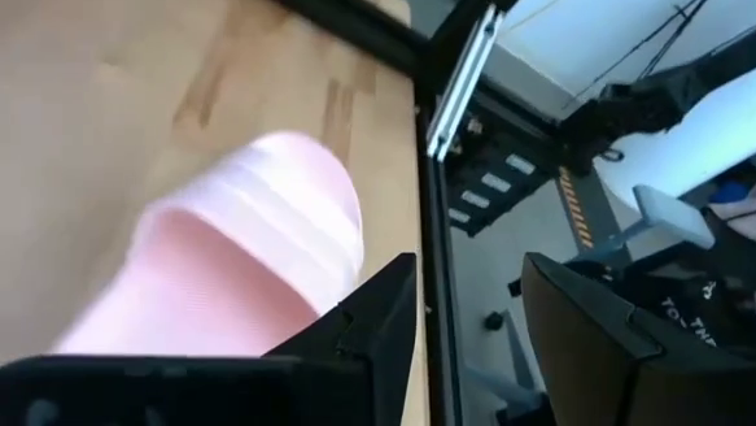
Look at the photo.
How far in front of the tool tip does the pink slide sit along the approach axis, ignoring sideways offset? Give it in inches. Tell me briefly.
The pink slide is 3.1 inches ahead.
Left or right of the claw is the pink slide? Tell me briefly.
Left!
